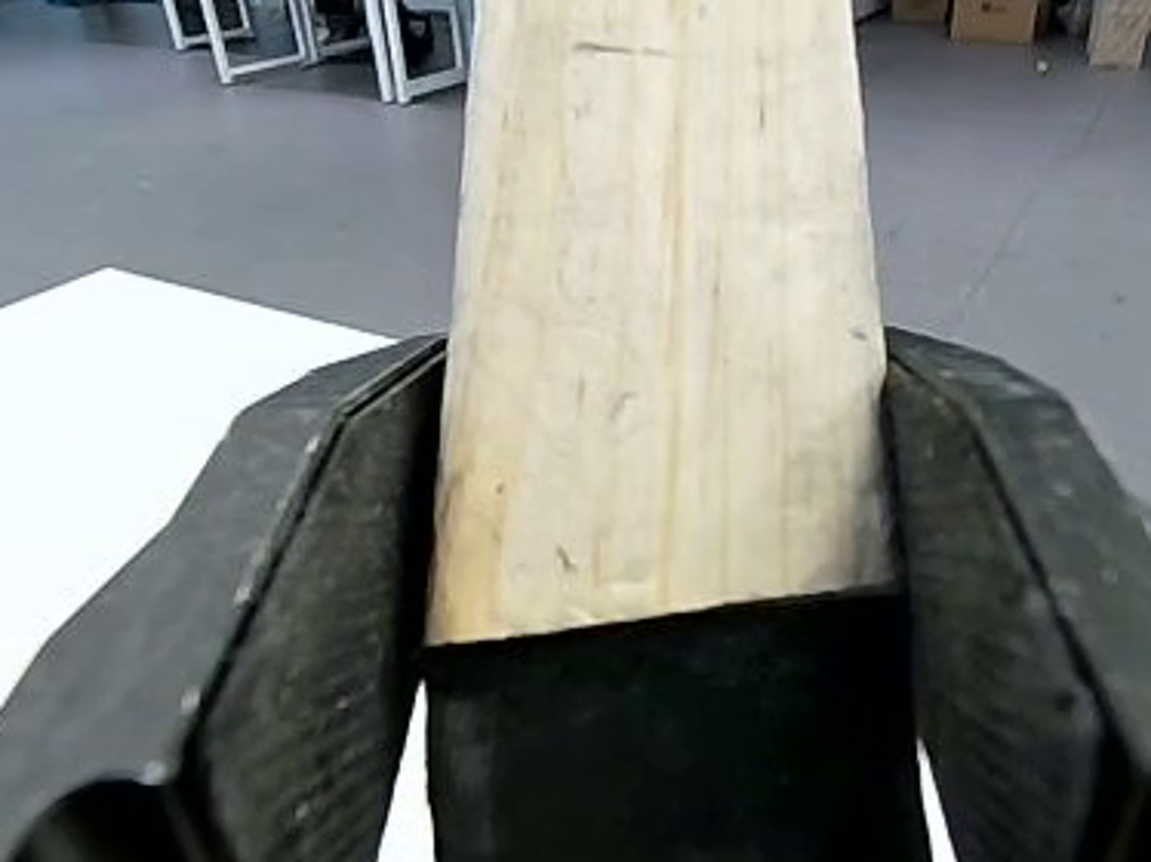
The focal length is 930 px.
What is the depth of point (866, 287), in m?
0.087
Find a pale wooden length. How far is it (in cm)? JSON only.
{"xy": [663, 349], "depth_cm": 8.2}
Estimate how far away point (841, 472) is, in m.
0.081
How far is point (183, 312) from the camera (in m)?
0.680
